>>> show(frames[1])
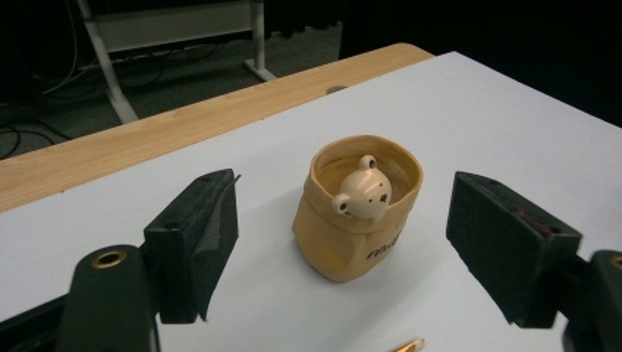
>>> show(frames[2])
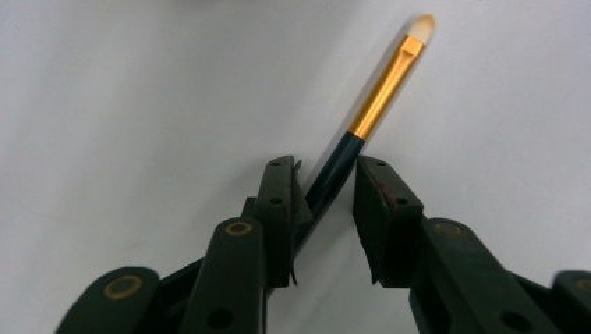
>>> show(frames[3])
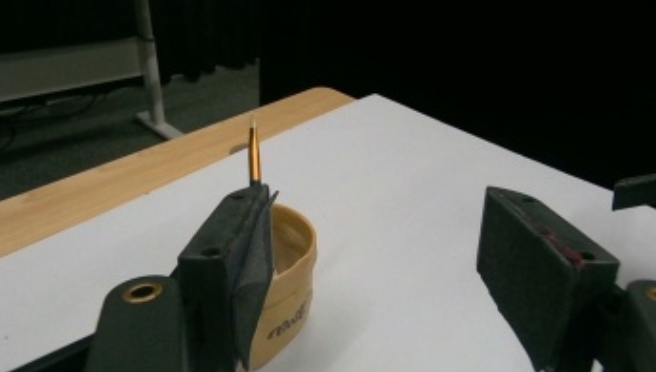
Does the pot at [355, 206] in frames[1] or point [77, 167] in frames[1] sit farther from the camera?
Point [77, 167] in frames[1].
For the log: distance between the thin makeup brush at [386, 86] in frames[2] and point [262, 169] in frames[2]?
Approx. 5.0 cm.
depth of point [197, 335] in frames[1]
Approx. 20.1 cm.
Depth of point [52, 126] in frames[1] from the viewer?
Approx. 139.4 cm.
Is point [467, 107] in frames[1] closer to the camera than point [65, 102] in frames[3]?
Yes.
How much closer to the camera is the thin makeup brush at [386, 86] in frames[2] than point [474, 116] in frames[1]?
31.4 cm.
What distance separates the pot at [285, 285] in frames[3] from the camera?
Approx. 23.4 cm.
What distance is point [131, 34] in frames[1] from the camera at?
Approx. 138.7 cm.
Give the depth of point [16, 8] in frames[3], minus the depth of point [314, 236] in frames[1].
112.8 cm.
